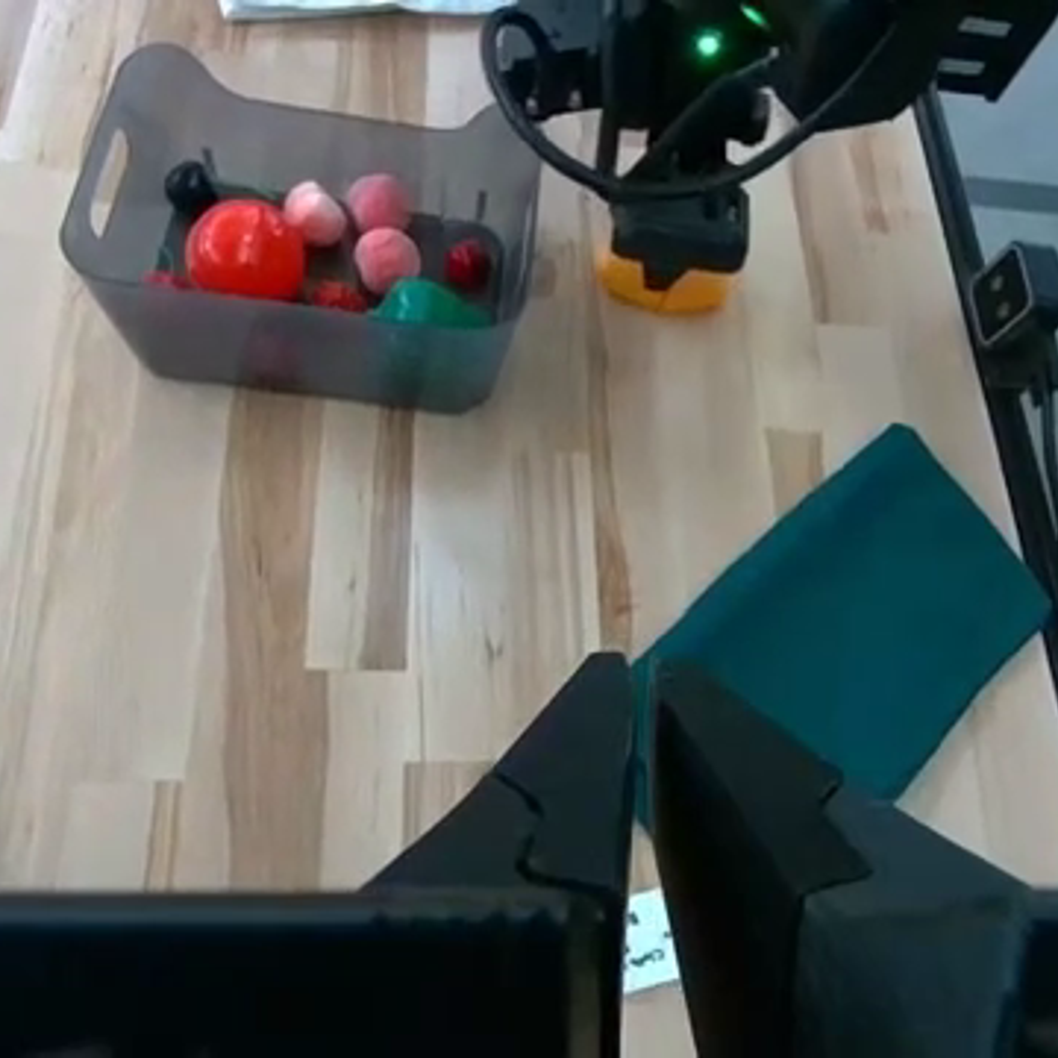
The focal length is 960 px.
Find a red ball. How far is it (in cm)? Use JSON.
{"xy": [245, 251], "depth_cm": 44.3}
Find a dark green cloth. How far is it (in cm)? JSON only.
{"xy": [871, 612], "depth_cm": 45.8}
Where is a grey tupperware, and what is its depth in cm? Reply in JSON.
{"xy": [204, 336], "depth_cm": 42.1}
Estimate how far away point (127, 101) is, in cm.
43.3
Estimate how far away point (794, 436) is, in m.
0.503
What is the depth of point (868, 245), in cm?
56.6
